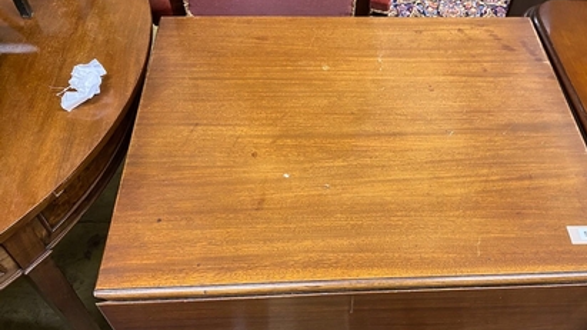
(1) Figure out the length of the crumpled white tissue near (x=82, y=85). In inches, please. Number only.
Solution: 4.1
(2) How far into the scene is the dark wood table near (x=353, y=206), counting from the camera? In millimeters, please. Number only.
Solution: 1219
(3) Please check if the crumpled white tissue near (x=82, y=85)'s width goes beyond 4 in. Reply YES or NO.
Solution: NO
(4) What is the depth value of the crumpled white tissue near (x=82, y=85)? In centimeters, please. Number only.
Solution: 134.1
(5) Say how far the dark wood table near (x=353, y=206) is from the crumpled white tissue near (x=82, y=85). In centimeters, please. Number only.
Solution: 55.7
